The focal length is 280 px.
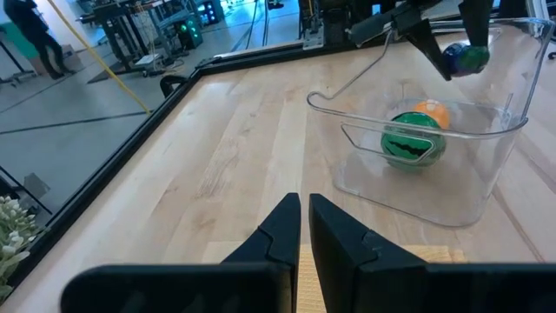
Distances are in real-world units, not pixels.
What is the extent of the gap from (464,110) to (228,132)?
1.169 feet

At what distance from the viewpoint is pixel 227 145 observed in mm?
446

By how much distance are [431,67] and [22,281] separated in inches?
26.33

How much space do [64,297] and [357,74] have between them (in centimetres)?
58.1

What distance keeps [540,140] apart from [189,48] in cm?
423.1

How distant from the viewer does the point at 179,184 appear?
390 millimetres

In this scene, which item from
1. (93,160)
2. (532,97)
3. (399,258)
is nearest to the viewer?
(399,258)

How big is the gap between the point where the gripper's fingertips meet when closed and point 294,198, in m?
0.012

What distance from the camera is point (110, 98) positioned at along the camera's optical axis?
340.2 centimetres

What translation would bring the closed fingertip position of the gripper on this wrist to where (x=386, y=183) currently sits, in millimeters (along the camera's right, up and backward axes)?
(107, -8, -200)

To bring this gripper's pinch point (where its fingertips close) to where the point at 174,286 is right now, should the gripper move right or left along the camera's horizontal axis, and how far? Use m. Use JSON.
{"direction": "left", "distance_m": 0.023}

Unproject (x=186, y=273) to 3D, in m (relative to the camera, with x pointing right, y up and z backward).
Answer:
(-0.012, -0.014, -0.035)

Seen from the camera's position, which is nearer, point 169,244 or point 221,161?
point 169,244

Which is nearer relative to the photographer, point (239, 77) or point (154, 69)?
point (239, 77)

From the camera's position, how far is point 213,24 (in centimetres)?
489.9

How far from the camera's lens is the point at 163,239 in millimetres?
315

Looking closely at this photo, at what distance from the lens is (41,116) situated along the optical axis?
3394mm

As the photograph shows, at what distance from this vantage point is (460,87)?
435mm

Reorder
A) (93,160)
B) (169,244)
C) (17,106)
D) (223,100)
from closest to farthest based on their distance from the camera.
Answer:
(169,244)
(223,100)
(93,160)
(17,106)

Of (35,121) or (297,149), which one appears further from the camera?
(35,121)

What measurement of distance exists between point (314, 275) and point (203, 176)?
0.723 feet

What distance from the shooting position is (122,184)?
419 mm

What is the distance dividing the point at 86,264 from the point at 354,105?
0.422 meters

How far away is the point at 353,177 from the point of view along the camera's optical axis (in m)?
0.328

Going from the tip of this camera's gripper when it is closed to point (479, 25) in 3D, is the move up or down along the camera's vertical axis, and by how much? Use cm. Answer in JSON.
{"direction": "up", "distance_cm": 15.2}

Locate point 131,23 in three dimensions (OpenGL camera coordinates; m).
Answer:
(-1.878, 1.718, -3.518)

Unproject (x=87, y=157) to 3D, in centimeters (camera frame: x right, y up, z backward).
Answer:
(-158.2, 1.1, -228.5)
